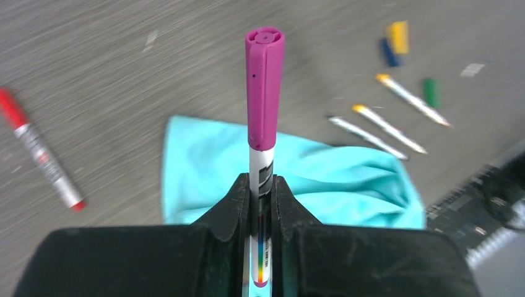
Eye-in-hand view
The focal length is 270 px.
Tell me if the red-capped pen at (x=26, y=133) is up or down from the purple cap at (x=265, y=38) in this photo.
down
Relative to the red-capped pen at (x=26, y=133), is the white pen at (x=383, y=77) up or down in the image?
up
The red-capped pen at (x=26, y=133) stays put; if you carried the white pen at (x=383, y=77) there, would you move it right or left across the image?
left
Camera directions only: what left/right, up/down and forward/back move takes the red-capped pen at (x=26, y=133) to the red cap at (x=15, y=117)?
left: 0.6 centimeters / up: 1.5 centimeters / back: 0.4 centimeters
